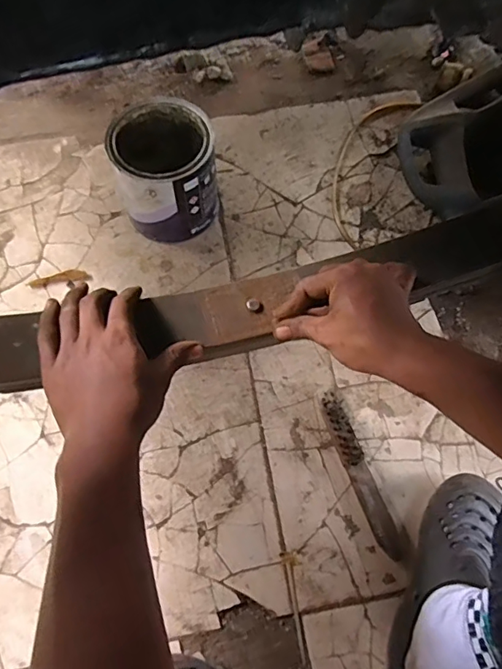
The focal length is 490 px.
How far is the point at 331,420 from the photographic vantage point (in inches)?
26.16

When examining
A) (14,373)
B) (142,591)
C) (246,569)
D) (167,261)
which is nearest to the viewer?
(142,591)

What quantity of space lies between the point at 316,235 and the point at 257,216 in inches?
3.98

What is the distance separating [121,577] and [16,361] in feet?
0.673

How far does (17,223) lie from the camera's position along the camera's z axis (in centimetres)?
77.3

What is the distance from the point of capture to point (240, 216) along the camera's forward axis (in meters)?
0.793

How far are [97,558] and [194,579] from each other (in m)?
0.359

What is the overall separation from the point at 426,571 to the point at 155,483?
13.57 inches

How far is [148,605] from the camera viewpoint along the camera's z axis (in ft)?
0.964

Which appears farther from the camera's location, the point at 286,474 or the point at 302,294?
the point at 286,474

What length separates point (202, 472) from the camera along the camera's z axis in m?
0.655

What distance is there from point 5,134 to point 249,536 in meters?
0.756

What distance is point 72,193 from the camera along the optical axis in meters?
0.794

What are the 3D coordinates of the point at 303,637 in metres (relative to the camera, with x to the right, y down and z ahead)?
(0.062, 0.360, 0.582)

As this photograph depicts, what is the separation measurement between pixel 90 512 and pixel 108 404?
81mm

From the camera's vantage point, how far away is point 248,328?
0.469 metres

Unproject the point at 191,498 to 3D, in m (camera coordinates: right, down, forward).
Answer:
(-0.078, 0.215, 0.643)

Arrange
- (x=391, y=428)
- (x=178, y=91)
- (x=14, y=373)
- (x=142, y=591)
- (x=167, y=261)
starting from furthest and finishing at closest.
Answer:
1. (x=178, y=91)
2. (x=167, y=261)
3. (x=391, y=428)
4. (x=14, y=373)
5. (x=142, y=591)

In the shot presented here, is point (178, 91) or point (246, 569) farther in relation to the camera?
point (178, 91)

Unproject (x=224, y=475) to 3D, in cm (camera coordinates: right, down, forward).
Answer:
(-3.5, 18.8, 65.3)

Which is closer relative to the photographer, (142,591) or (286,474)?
(142,591)

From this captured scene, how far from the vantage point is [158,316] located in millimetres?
457

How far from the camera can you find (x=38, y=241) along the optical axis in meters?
0.765
